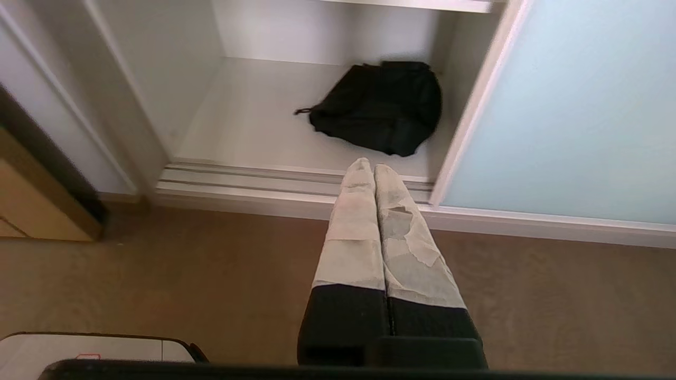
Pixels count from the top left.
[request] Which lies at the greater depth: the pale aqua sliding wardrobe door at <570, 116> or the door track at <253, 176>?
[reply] The door track.
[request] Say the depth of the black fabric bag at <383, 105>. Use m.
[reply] ~0.897m.
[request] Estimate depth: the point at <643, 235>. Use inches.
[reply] ~32.9in.
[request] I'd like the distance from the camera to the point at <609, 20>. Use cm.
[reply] ~45.8cm.
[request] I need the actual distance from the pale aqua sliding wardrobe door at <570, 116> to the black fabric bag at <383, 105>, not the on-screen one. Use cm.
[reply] ~43.3cm.
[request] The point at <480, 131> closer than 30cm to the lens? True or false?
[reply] False.
